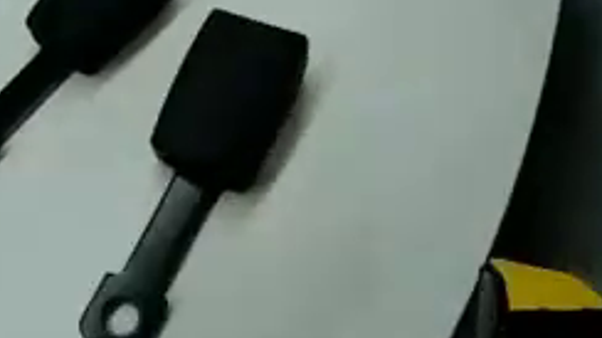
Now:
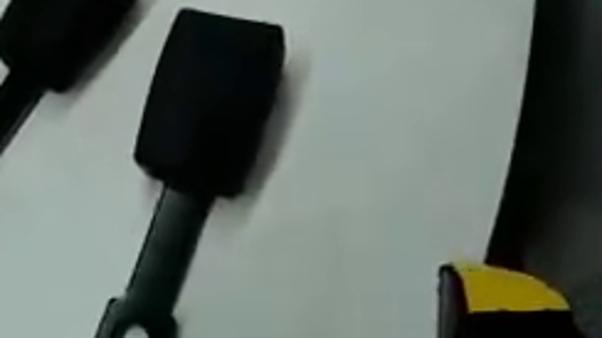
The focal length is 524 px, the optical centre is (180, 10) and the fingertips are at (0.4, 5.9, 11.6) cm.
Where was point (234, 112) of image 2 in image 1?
[251, 112]
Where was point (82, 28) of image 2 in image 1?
[116, 17]
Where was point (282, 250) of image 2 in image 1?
[286, 247]
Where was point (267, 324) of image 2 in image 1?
[258, 318]
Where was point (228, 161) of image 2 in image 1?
[240, 158]
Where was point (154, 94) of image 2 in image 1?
[176, 87]
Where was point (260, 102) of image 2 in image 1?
[278, 105]
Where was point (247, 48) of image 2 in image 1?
[272, 53]
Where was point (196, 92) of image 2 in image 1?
[217, 89]
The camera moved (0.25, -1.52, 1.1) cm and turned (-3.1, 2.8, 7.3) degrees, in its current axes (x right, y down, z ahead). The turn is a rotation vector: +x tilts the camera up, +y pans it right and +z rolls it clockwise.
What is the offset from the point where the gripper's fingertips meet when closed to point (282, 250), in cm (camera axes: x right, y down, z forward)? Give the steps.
Match in image 1: (286, 247)
Lens distortion: significant, but it mostly cancels in the depth
Corrected for the turn = (286, 247) rotated by (3.1, -2.8, -7.3) degrees = (284, 198)
Shift in y = 198 - 250 = -52 px
Pixels from centre = 198 - 10 = 188 px
Depth = (focal length * move down - pixels from centre * move ahead) / shift = (524 * (-1.52) - 188 * 1.1) / (-52) = (-796.48 - 206.8) / (-52) = -1003.28 / (-52) = 19.3 cm
Right of the camera: about 4.1 cm
Down from the camera: about 9.7 cm
From the fingertips = (right, down, depth) - fingertips = (4.1, 9.7, 19.3) - (0.4, 5.9, 11.6) = (3.7, 3.8, 7.7) cm
Between the fingers? no
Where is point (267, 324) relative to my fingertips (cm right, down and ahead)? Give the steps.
Match in image 1: (258, 318)
Lens distortion: too large to triangulate
Estimated depth: about 17.4 cm
Right of the camera: about 3.4 cm
Down from the camera: about 12.1 cm
From the fingertips = (right, down, depth) - fingertips = (3.4, 12.1, 17.4) - (0.4, 5.9, 11.6) = (3.0, 6.2, 5.8) cm
Between the fingers? no
